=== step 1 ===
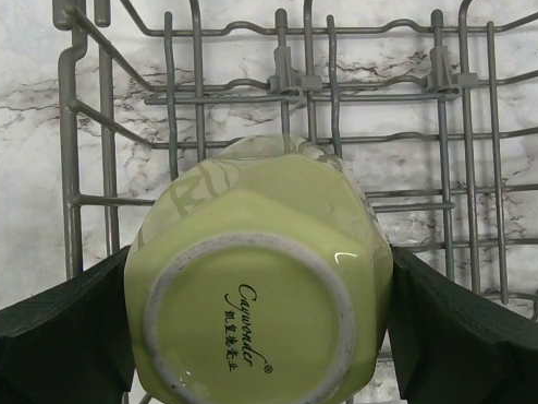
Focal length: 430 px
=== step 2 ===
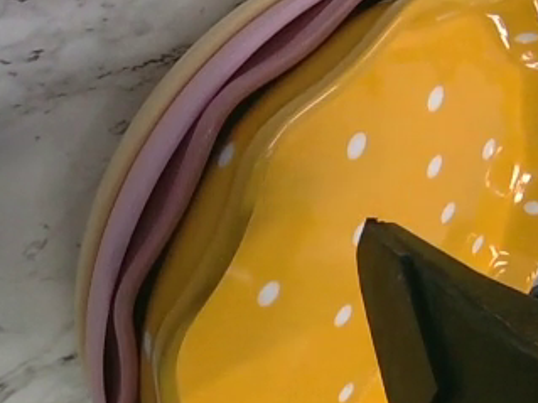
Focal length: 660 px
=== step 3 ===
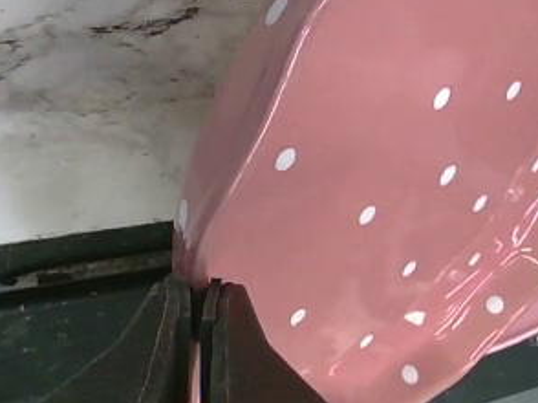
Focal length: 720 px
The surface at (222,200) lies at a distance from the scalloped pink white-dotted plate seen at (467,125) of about 0.10 m.
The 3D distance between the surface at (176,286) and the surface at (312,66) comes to 0.05 m.
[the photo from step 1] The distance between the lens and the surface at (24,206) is 0.23 m.
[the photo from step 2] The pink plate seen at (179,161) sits 0.16 m from the camera.
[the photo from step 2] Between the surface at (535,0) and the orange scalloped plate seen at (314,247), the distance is 0.10 m.
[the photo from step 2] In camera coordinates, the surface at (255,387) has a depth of 0.20 m.
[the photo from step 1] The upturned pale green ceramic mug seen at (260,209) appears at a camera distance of 0.10 m.
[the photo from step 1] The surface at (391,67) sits 0.23 m from the camera.
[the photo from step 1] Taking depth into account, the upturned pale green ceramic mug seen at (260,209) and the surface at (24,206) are 0.18 m apart.
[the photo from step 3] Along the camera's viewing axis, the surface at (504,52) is 0.20 m out.
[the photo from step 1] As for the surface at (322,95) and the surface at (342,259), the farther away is the surface at (322,95).
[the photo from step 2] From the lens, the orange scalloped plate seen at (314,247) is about 0.19 m away.
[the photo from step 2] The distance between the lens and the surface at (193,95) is 0.16 m.
